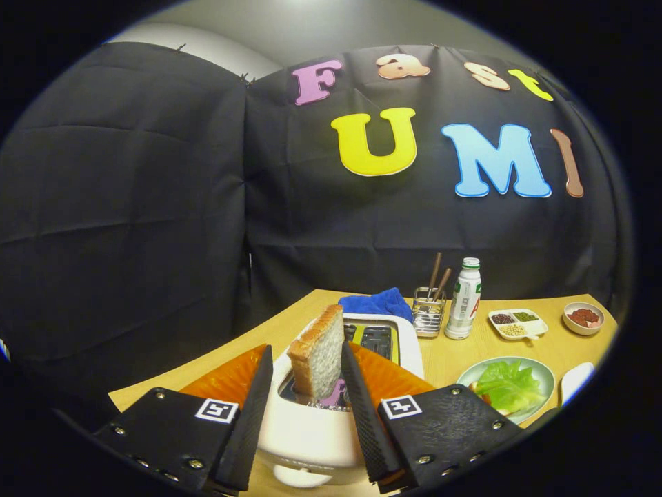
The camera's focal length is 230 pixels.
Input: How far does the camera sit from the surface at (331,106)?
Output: 29.4 inches
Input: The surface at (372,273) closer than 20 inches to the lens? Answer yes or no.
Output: no
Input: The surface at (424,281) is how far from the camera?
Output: 26.9 inches
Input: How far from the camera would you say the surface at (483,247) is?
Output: 23.1 inches
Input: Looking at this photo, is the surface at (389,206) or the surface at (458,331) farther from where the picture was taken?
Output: the surface at (389,206)
